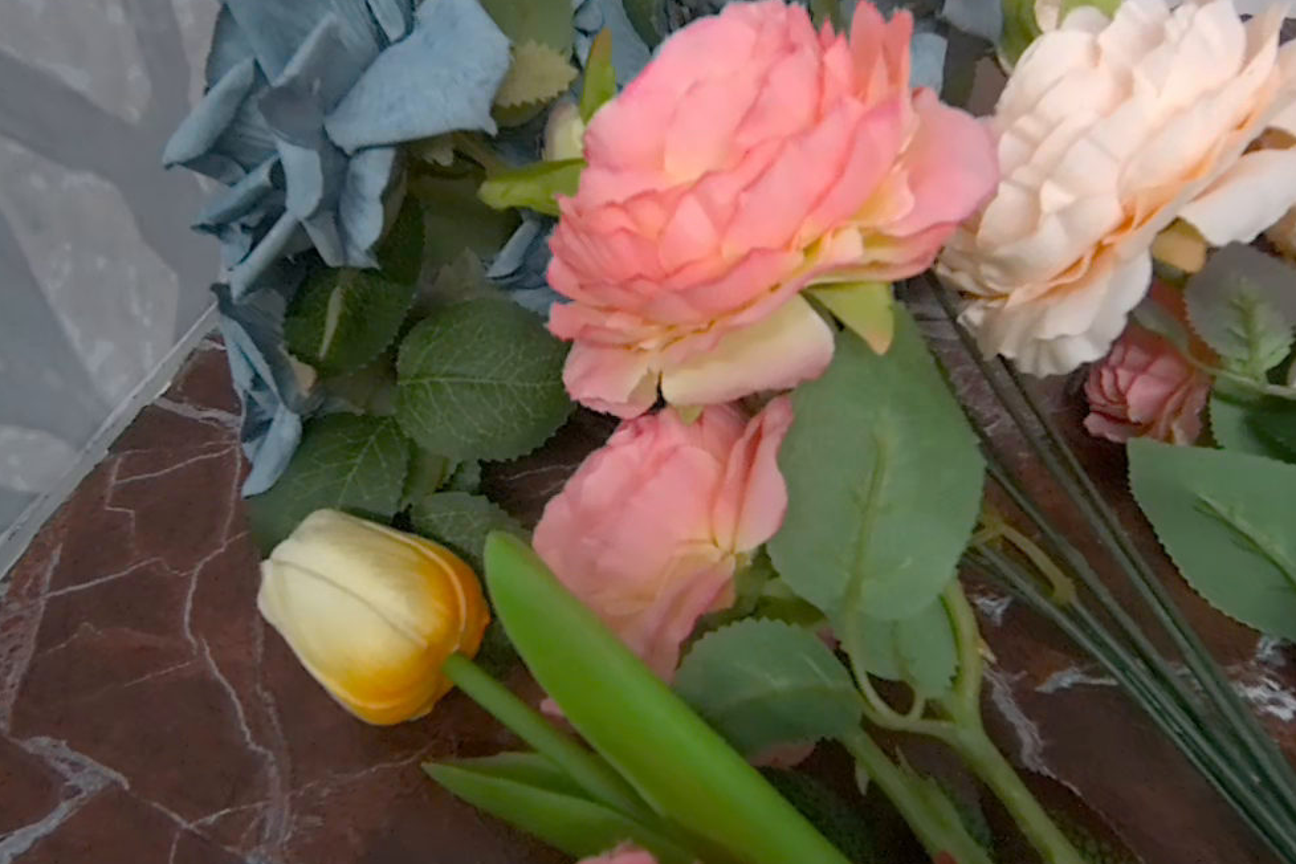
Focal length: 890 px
How wide must the gripper open to fit around the yellow tulip? 0.040 m
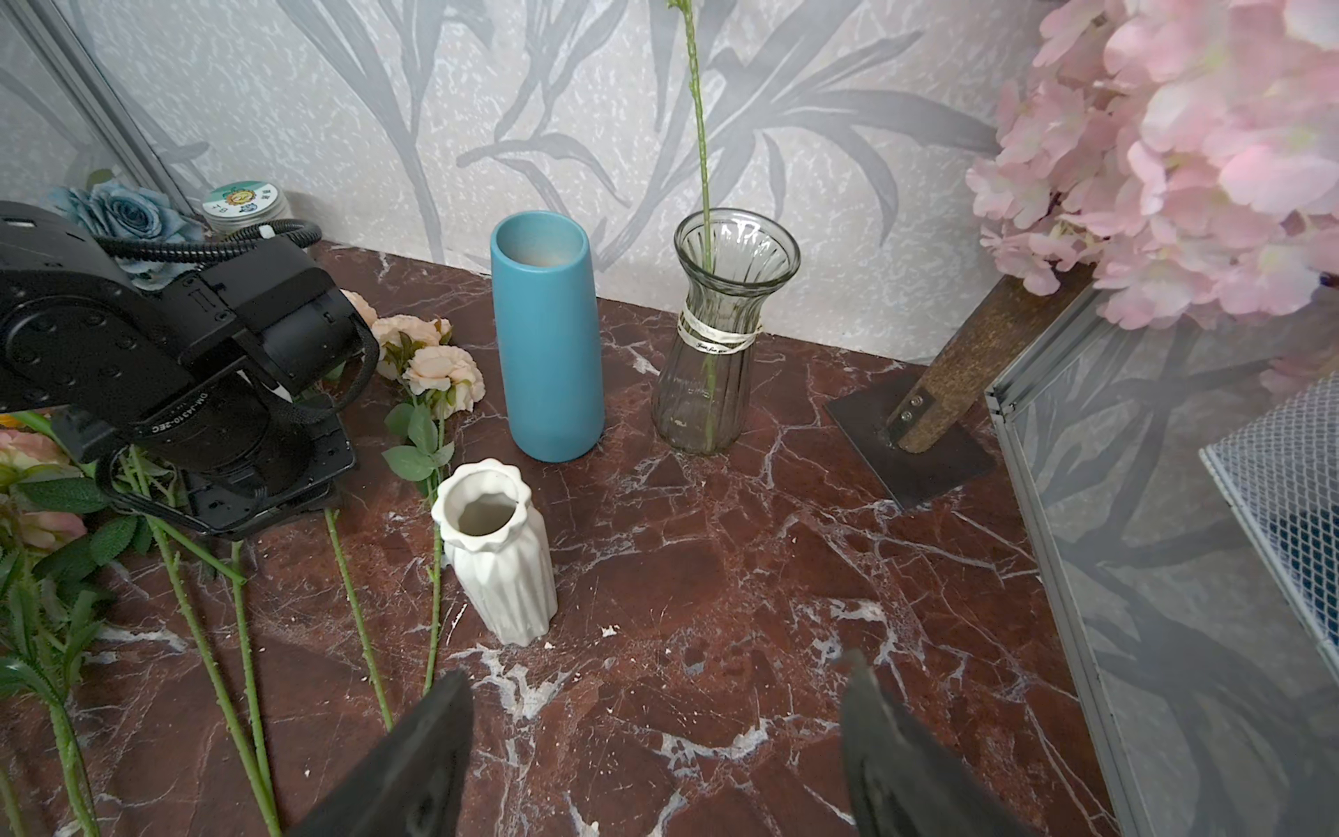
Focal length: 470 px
How wide must the gripper open to fit around the teal cylinder vase? 0.082 m
